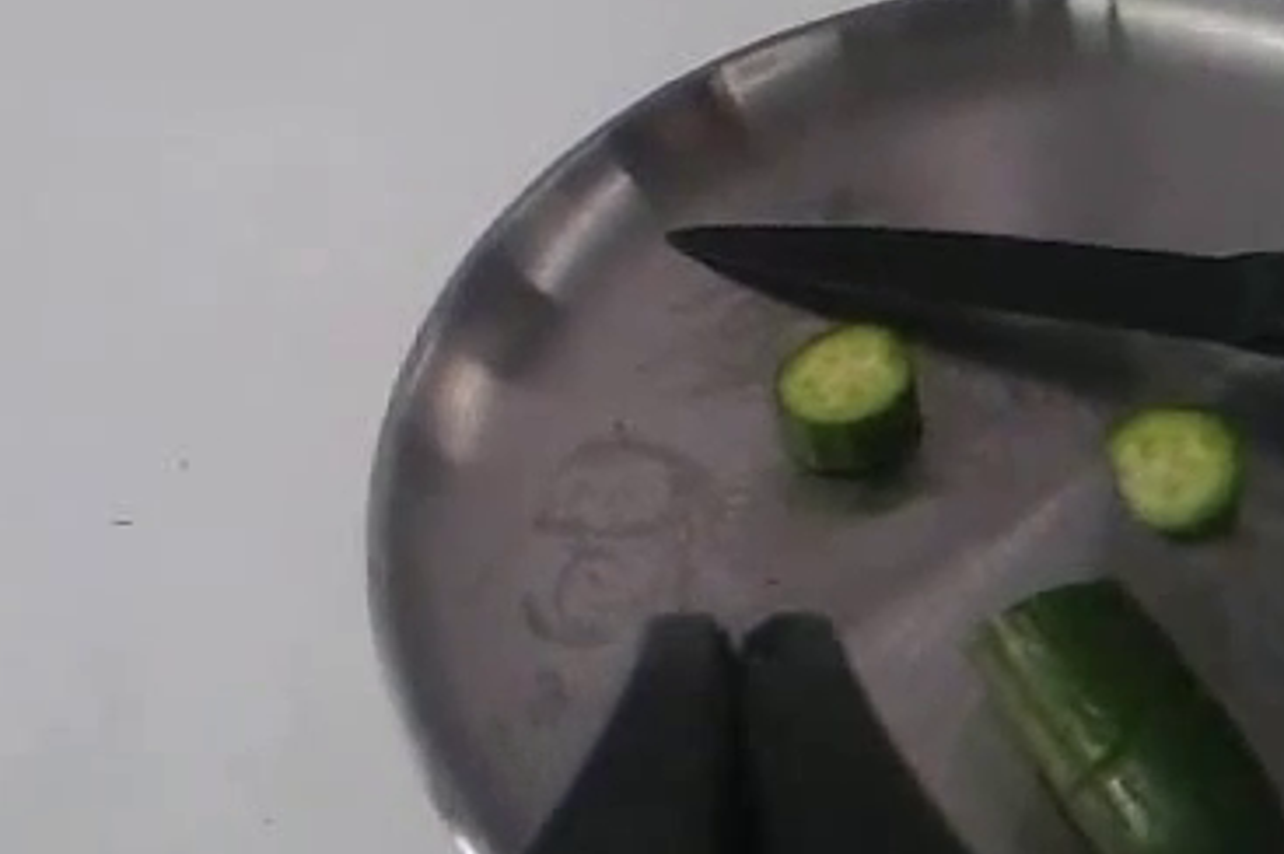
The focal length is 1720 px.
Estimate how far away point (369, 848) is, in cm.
24.9
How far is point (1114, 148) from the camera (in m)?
0.35
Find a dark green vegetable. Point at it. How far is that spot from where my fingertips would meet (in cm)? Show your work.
Where the fingertips would meet: pixel (738, 742), depth ≈ 12.0 cm
Dark green vegetable: pixel (1135, 747), depth ≈ 23.4 cm
Forward = object depth - fingertip depth = 23.4 - 12.0 = 11.4 cm
Right of the fingertips ≈ 5.5 cm
Down from the fingertips ≈ 3.1 cm
Distance = √(forward² + right² + down²) = √(11.4² + 5.5² + 3.1²) = 13.0 cm
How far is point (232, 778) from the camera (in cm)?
26.1
